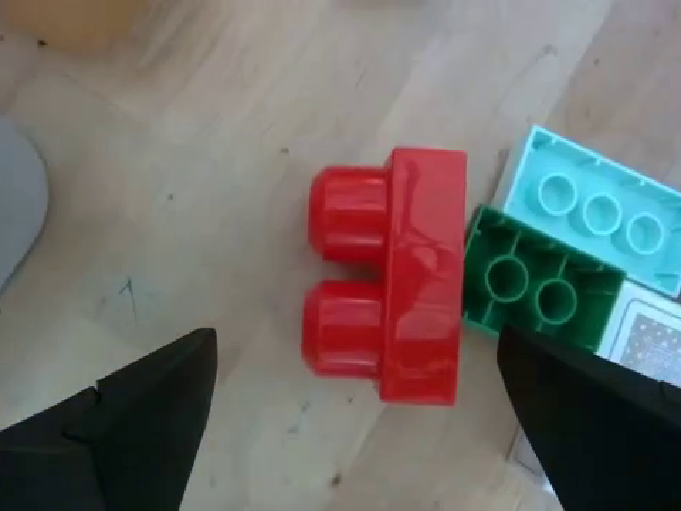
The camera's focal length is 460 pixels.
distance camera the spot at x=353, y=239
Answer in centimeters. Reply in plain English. About 12 cm from the camera.
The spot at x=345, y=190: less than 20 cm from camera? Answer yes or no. Yes
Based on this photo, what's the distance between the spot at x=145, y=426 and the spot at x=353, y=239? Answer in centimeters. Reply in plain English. 7 cm or so.
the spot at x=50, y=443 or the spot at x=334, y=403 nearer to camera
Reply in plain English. Should be the spot at x=50, y=443.
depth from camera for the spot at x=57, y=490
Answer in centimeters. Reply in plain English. The camera is 5 cm from the spot at x=57, y=490.
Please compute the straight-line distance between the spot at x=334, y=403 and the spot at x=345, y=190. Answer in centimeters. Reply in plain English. approx 7 cm
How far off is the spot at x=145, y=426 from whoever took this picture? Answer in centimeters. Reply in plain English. Maybe 7 cm.
